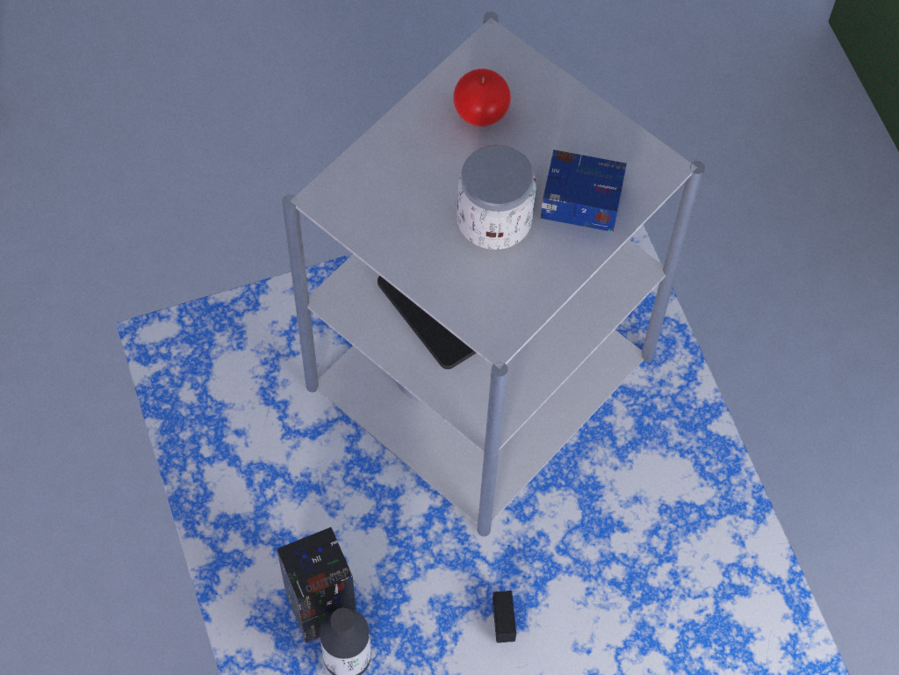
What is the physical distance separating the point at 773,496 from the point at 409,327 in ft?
3.56

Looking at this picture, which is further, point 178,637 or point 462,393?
point 178,637

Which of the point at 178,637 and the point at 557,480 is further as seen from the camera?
the point at 178,637

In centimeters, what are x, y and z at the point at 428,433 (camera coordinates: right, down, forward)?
(-2.9, 13.3, 244.4)

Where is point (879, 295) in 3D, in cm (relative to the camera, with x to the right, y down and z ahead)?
(79.5, -7.7, 326.8)

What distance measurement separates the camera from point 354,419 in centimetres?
245.1

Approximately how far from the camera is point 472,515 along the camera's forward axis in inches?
94.12

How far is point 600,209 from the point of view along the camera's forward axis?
1984 millimetres

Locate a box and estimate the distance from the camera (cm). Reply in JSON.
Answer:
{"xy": [583, 191], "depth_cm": 199.3}

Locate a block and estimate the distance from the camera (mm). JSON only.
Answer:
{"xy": [504, 616], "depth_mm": 2297}

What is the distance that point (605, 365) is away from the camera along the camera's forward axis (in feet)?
8.19

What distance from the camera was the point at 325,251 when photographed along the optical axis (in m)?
3.29

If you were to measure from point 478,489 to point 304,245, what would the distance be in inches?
39.92

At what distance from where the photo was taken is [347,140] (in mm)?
3402

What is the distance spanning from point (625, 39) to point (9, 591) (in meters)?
1.59

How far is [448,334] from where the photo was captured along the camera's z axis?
2.23 metres

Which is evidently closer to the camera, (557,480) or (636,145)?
(636,145)

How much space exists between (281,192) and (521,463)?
1104 millimetres

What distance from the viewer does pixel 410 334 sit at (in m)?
2.23
